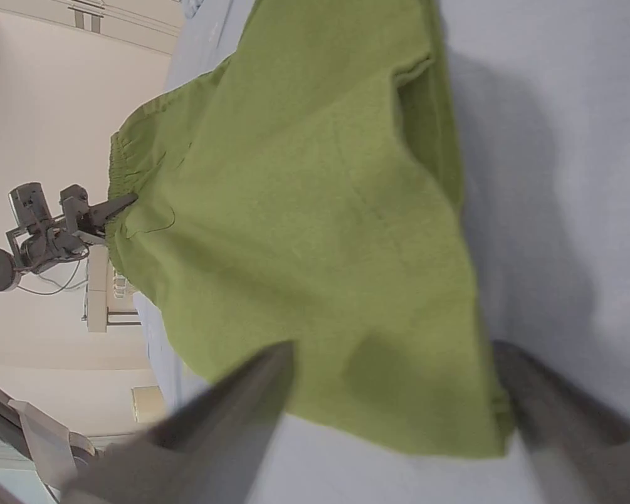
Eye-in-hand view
Has point column 108, row 340 got more than 70 in of space between it and the camera? Yes.
Has point column 503, row 273 got more than 4 in of space between it and the camera? No.
Has point column 510, row 236 got more than 5 in of space between it and the camera? No.
Has point column 108, row 350 got more than 200 in of space between it and the camera? No.
Has point column 485, row 126 got more than 4 in of space between it and the camera? No.
Has point column 592, row 101 got more than 0.99 in of space between it and the camera? Yes.
